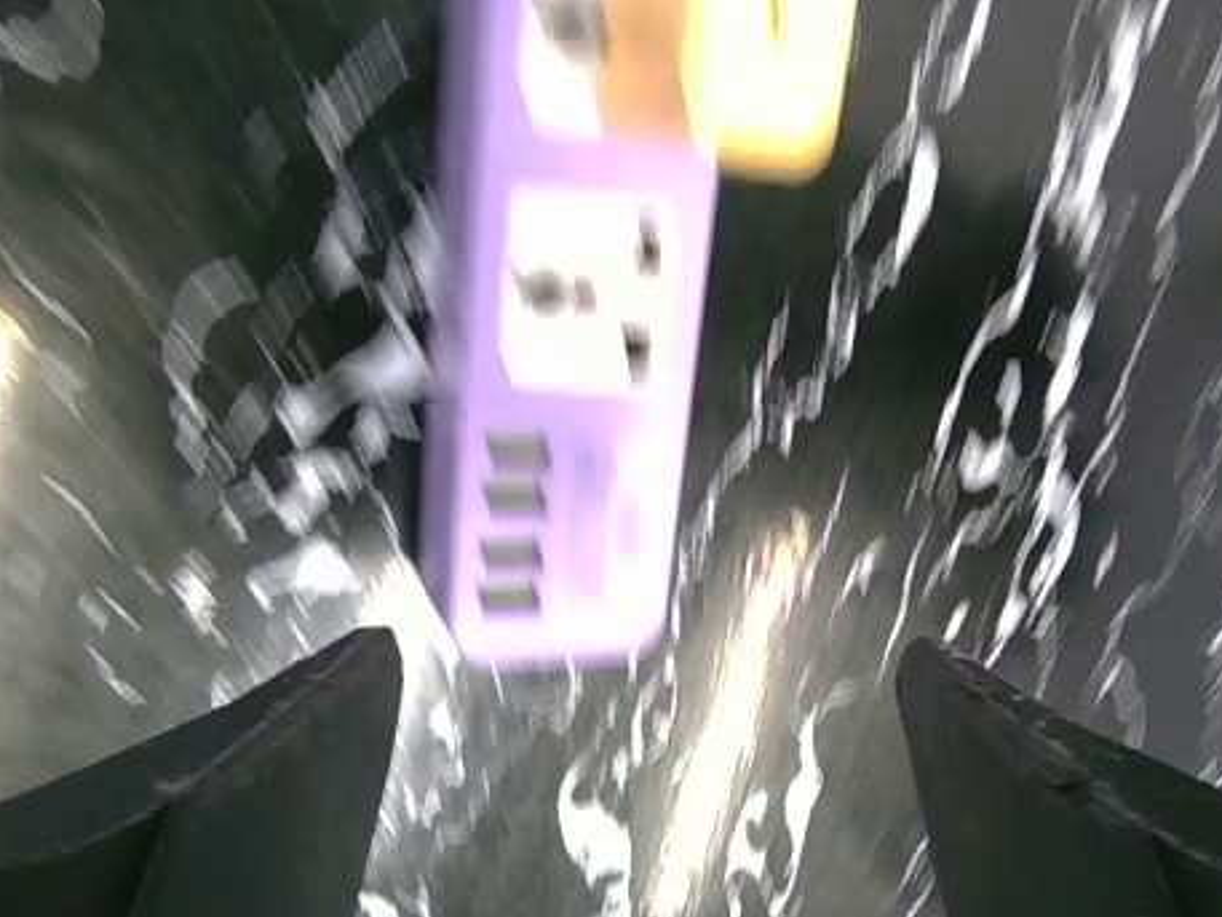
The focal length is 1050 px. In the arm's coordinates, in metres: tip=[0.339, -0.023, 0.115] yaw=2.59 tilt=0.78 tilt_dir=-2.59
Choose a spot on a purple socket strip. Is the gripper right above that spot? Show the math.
Purple socket strip: at (573, 223)
Going straight down, the gripper lands at: (509, 551)
Error right in the image ≈ 0.012 m
Error up in the image ≈ 0.065 m
Image right, in the arm's axes = (cos(yaw), sin(yaw)) = (cos(2.59), sin(2.59)) = (-0.852, 0.524)
Image up, in the arm's axes = (-sin(yaw), cos(yaw)) = (-0.524, -0.852)
Move = error right * image right + error up * image up = 0.012 * (-0.852, 0.524) + 0.065 * (-0.524, -0.852) = (-0.044, -0.049) m
Target = tip + move = (0.339, -0.023) + (-0.044, -0.049) = (0.295, -0.072) m
Distance to move = sqrt((-0.044)^2 + (-0.049)^2) = 0.066 m
Lined up (within 0.02 m)? 0.066 >= 0.02, so no
